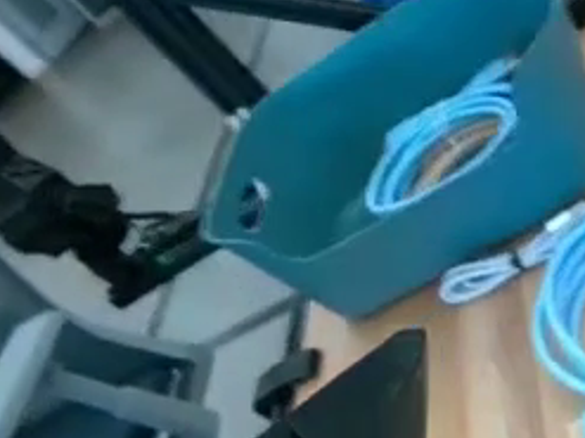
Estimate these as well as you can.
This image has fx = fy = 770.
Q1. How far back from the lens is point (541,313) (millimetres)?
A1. 412

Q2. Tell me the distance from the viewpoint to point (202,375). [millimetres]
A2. 1500

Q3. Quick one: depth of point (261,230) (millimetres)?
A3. 577

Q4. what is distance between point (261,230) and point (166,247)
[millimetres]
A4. 306

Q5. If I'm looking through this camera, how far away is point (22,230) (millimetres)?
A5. 809

